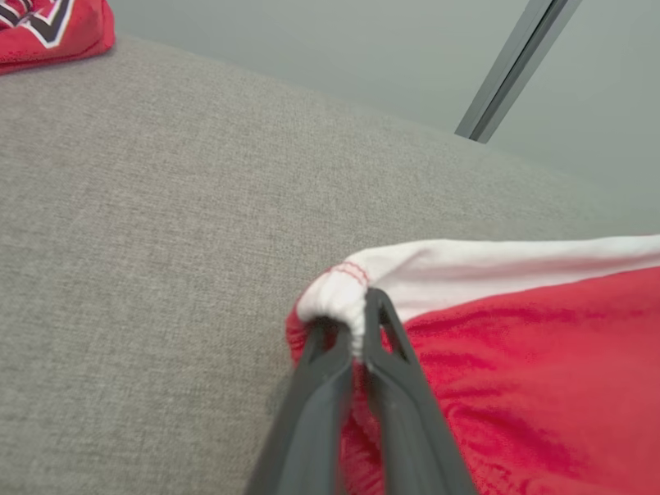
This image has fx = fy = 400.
What's the camera depth reading for pixel 77,87?
(A) 0.21 m
(B) 0.32 m
=> A
what is distance of pixel 100,43 to the camera
(A) 0.13 m
(B) 0.07 m
(C) 0.24 m
=> C
How far is pixel 162,352 from me, looking through this camera?
(A) 0.12 m
(B) 0.04 m
(C) 0.07 m
=> A
